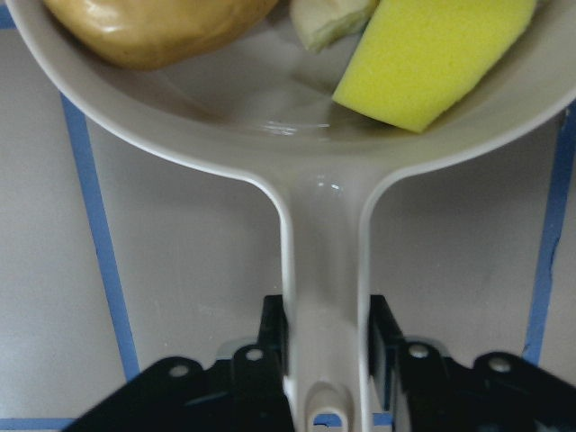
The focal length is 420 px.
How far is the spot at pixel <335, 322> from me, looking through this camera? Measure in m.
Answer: That's 0.157 m.
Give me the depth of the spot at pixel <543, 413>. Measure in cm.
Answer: Close to 8.8 cm.
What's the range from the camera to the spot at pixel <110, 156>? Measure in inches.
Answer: The camera is 8.3 in from the spot at pixel <110, 156>.
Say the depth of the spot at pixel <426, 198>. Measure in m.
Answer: Roughly 0.213 m.
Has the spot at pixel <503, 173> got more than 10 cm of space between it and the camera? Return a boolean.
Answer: True
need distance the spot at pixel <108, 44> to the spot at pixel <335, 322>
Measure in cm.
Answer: Roughly 13.1 cm.
